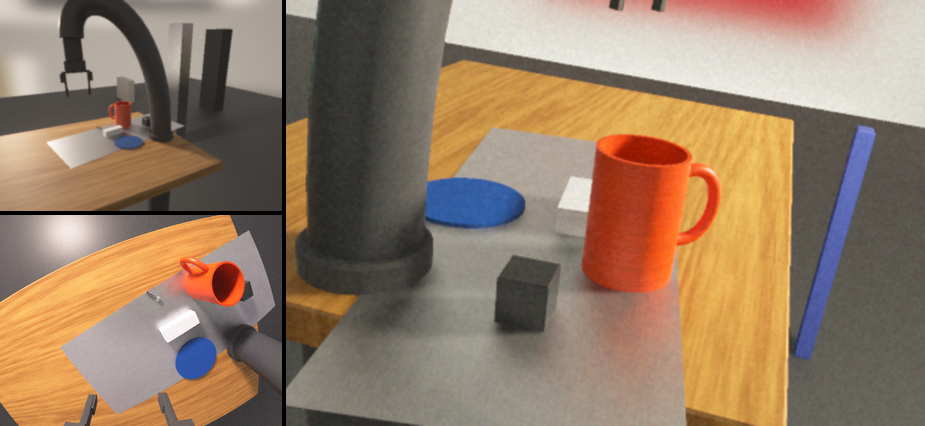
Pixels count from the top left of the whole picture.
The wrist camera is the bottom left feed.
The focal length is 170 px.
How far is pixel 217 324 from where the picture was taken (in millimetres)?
348

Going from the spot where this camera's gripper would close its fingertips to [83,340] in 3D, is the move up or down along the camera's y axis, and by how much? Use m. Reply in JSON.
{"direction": "up", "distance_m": 0.042}

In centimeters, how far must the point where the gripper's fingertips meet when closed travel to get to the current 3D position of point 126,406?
22.7

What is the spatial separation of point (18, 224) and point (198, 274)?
1324 millimetres

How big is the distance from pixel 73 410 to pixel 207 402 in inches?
13.32

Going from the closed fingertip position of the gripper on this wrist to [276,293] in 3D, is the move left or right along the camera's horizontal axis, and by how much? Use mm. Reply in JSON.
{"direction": "right", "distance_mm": 1398}

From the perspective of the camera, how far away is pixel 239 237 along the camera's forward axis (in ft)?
1.031

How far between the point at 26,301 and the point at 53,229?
3.203 feet

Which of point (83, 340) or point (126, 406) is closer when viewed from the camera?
point (83, 340)

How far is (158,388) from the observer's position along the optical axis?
1.186 ft

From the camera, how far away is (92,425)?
0.364 meters

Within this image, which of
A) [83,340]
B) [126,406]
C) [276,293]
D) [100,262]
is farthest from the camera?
[276,293]

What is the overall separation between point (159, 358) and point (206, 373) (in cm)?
12.7

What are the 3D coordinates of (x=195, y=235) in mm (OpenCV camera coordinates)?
(111, -167, 301)

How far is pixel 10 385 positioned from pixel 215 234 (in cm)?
58.0

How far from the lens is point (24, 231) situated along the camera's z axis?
0.916 m

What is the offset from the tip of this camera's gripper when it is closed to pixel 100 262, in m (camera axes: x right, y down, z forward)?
(-0.058, -0.185, 0.120)

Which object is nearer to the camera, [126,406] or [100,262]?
[100,262]

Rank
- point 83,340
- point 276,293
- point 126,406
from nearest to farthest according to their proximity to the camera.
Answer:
1. point 83,340
2. point 126,406
3. point 276,293

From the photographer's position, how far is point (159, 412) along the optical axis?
0.381 metres

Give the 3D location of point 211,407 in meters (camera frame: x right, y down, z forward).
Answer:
(0.201, 0.238, 0.407)

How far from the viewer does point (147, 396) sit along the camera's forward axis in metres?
0.363

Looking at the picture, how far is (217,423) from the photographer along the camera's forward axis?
5.269 feet

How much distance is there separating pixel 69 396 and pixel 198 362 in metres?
0.297

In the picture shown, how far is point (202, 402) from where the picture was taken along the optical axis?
39.6cm

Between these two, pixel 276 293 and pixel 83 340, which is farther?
pixel 276 293

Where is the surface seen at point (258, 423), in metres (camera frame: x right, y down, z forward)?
(1.804, 1.513, 1.820)
